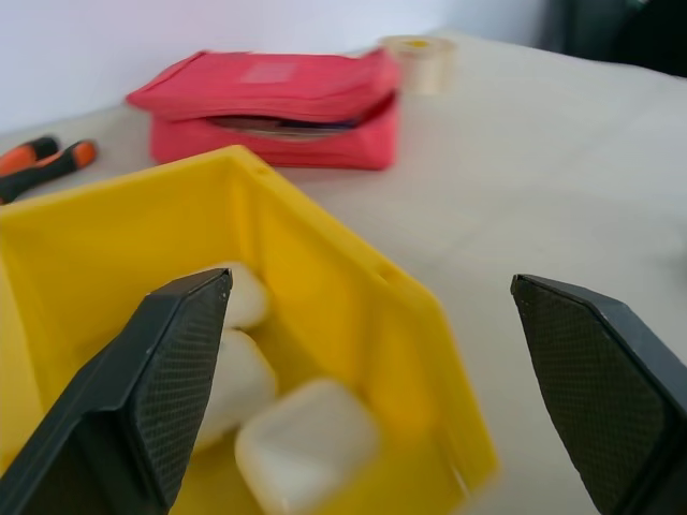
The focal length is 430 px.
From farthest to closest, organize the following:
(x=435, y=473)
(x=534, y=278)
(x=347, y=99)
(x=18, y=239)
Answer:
(x=347, y=99)
(x=18, y=239)
(x=435, y=473)
(x=534, y=278)

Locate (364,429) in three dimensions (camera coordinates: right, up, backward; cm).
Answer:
(0.9, -6.8, -16.7)

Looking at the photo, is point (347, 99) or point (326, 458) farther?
point (347, 99)

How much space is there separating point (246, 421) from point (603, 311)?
6.20 inches

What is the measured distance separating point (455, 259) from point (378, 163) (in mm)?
136

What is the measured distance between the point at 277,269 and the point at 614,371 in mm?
173

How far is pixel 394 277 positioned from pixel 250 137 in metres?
0.28

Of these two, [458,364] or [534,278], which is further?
[458,364]

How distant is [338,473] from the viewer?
153 millimetres

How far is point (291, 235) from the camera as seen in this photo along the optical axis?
0.19 metres

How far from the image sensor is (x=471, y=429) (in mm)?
127

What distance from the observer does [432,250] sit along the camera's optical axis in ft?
0.93

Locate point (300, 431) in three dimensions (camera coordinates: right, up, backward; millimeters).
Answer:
(-16, -67, -165)

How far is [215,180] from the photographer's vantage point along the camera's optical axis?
0.23 m

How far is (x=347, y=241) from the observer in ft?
0.54

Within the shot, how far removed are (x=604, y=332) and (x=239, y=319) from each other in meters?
0.18

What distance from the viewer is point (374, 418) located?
0.18 m

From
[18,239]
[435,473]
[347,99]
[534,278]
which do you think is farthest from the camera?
[347,99]

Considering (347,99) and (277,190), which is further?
(347,99)

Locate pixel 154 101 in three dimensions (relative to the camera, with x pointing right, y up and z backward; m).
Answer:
(-0.174, 0.148, -0.392)

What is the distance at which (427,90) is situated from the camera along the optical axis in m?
0.53

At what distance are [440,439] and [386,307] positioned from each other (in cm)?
4.6

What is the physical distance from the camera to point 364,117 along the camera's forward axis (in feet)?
1.26
